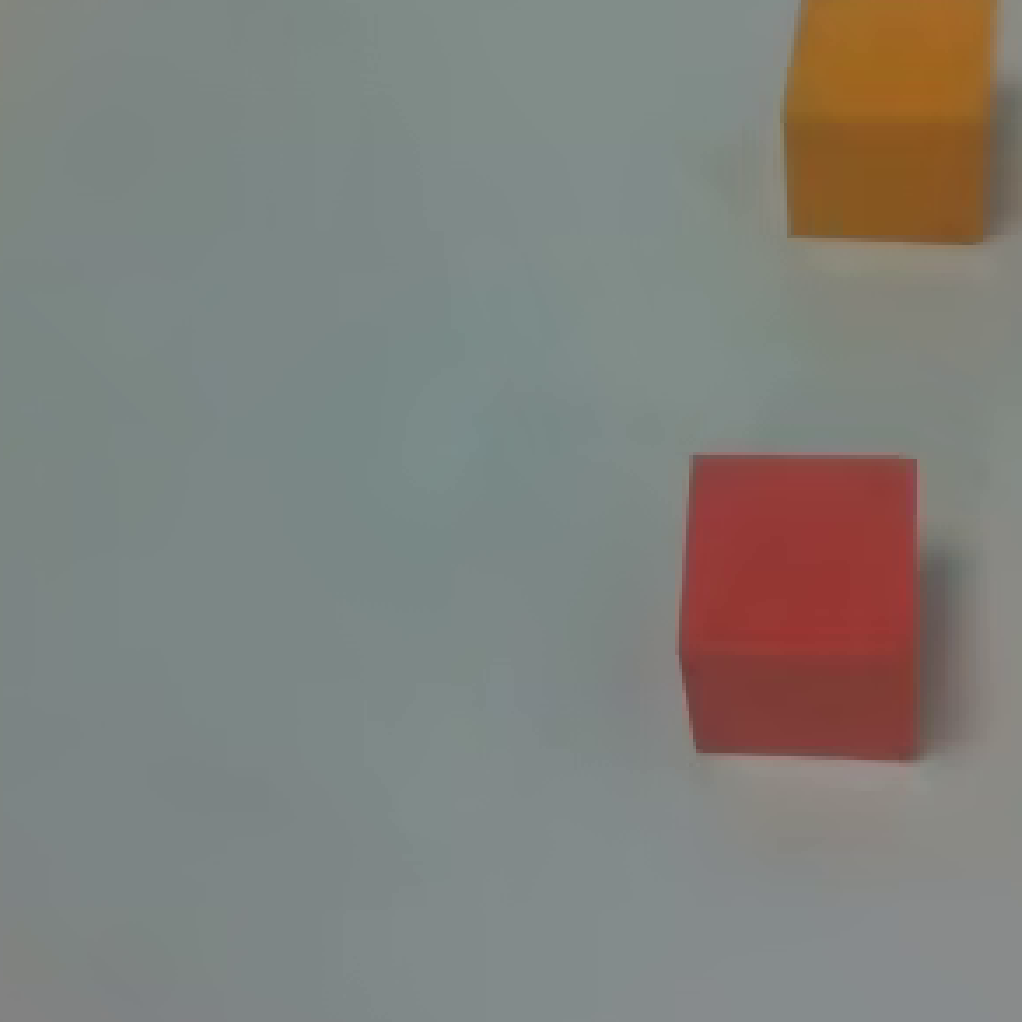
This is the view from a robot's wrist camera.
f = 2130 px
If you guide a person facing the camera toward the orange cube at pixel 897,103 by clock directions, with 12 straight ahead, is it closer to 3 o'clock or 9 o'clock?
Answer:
9 o'clock
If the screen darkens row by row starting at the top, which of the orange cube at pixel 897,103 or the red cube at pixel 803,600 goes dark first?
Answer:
the orange cube
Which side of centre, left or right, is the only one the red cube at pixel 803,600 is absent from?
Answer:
left
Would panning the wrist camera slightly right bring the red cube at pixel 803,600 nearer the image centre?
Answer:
yes
